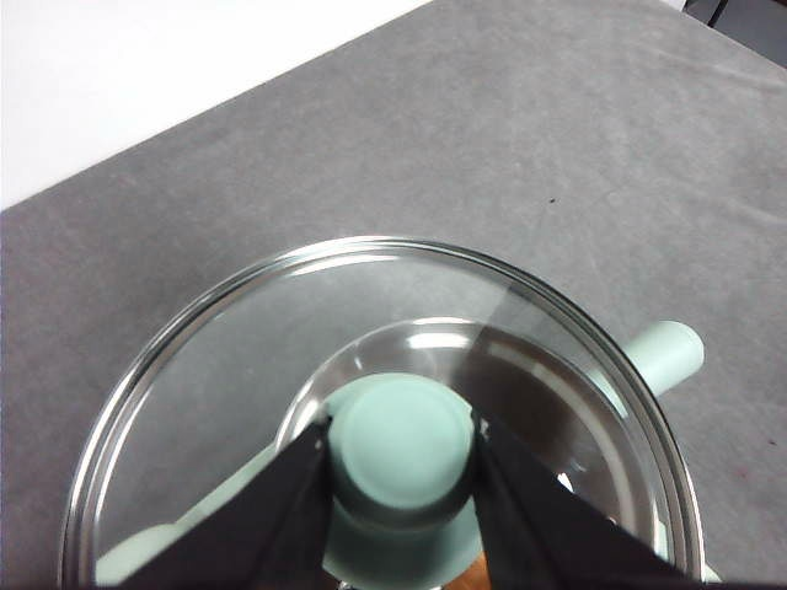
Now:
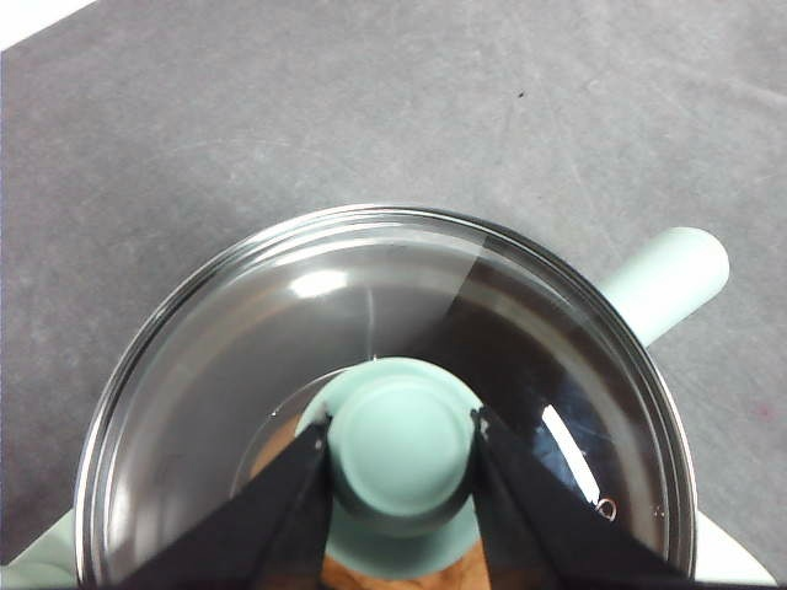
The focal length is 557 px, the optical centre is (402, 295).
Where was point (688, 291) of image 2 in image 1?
[671, 366]
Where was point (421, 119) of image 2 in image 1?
[471, 215]
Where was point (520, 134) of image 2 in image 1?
[550, 232]
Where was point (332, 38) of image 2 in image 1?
[403, 146]
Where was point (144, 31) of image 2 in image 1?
[257, 131]
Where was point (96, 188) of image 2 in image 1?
[216, 252]
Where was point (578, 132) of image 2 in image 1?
[598, 234]
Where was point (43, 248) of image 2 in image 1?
[174, 296]
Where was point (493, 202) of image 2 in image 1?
hidden
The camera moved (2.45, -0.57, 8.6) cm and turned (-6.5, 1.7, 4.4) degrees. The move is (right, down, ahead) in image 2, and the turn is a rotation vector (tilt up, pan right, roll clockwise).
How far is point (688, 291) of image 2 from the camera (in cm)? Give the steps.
Match in image 1: (671, 366)
Lens distortion: small
With the camera's turn undone = (671, 366) rotated by (6.5, -1.7, -4.4) degrees = (652, 282)
Disparity in x = 652 − 688 = -36 px
Pixels from centre = 652 − 402 = 250 px
Depth = (focal length × move right − pixels from centre × move ahead) / disparity = (557 × 2.45 − 250 × 8.6) / (-36) = (1364.65 − 2150) / (-36) = -785.35 / (-36) = 21.8 cm
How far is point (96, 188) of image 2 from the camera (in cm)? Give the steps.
Match in image 1: (216, 252)
Lens distortion: small
With the camera's turn undone = (216, 252) rotated by (6.5, -1.7, -4.4) degrees = (189, 202)
Disparity in x = 189 − 96 = 93 px
Pixels from centre = 189 − 402 = -213 px
Depth = (focal length × move right − pixels from centre × move ahead) / disparity = (557 × 2.45 − (-213) × 8.6) / 93 = (1364.65 − (-1831.8)) / 93 = 3196.45 / 93 = 34.4 cm
